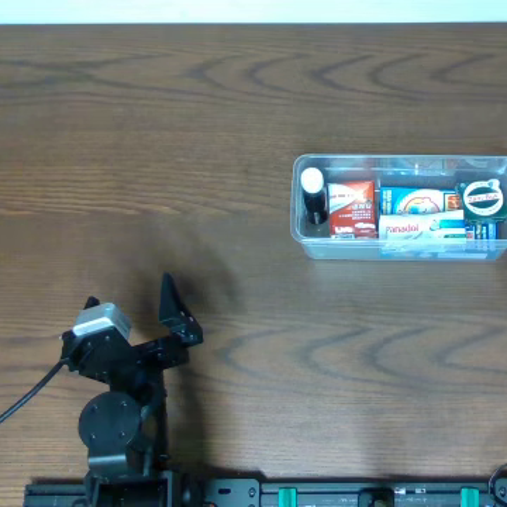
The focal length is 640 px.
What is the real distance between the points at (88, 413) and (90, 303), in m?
0.191
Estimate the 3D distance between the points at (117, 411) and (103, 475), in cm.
7.1
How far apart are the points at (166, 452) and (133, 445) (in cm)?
7.4
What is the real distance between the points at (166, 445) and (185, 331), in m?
0.121
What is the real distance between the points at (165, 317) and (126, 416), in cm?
13.0
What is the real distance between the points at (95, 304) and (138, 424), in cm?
22.3
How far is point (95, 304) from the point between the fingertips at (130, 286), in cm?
4.8
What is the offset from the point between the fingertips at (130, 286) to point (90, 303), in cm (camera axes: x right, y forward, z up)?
-4.4, -0.7, -1.9
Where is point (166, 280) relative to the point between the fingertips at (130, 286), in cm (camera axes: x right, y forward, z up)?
4.9, -2.2, 0.8
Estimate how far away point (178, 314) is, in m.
0.693
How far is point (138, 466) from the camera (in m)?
0.612
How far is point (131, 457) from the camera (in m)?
0.594
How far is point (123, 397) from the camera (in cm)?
60.0
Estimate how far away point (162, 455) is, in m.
0.667
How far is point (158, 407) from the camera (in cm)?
68.0
